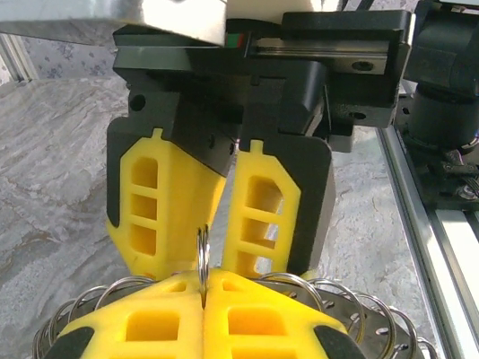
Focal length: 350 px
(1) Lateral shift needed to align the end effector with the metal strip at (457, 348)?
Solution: The left-right offset of the metal strip at (457, 348) with respect to the end effector is 16.7 centimeters to the right.
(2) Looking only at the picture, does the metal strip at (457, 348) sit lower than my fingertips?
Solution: Yes.
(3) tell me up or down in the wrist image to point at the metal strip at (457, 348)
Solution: In image space, the end effector points at the metal strip at (457, 348) after moving down.
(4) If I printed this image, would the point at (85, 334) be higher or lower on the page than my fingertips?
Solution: The point at (85, 334) is lower in the image.
